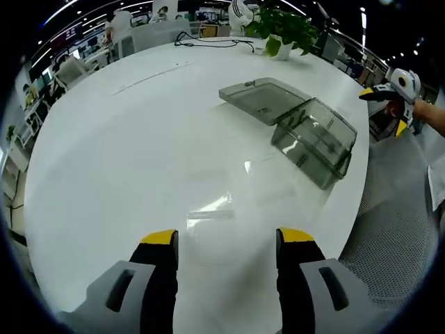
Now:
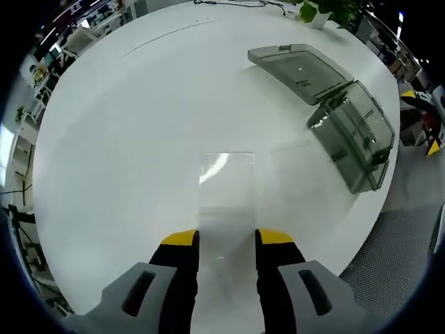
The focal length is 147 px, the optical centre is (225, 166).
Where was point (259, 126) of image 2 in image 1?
[230, 149]
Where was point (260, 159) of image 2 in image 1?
[233, 174]
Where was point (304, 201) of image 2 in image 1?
[277, 203]
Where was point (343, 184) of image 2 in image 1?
[312, 184]
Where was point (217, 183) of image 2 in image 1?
[199, 195]
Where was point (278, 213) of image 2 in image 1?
[255, 215]
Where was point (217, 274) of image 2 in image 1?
[209, 277]
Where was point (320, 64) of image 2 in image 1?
[280, 91]
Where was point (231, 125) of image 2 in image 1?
[208, 151]
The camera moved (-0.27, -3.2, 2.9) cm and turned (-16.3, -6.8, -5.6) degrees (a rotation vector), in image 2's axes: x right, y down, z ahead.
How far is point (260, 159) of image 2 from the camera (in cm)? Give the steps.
In image 1: (233, 174)
Lens distortion: small
Without the rotation = (233, 174) rotated by (16.3, 6.8, 5.6) degrees = (252, 133)
Disparity in y = 133 - 159 = -26 px
Pixels from centre = 133 - 166 = -33 px
Depth = (focal length × move down - pixels from centre × move ahead) / disparity = (147 × (-3.2) - (-33) × 2.9) / (-26) = (-470.4 - (-95.7)) / (-26) = -374.7 / (-26) = 14.4 cm
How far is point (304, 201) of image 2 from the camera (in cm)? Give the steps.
In image 1: (277, 203)
Lens distortion: too large to triangulate
Depth ≈ 13.4 cm
